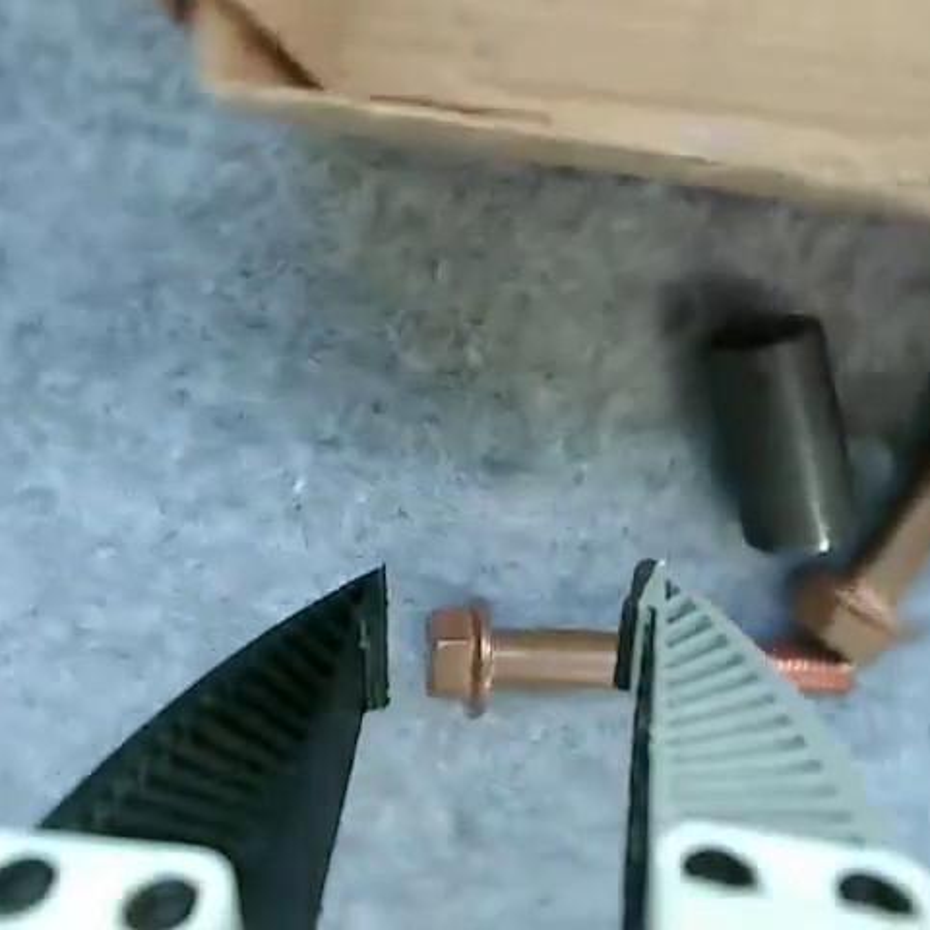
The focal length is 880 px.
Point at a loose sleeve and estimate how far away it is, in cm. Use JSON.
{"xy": [774, 436], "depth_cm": 12.7}
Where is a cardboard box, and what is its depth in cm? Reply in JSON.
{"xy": [682, 78], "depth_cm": 11.7}
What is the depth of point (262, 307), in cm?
13.0
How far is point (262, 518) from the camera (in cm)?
14.1
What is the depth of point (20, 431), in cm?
13.5
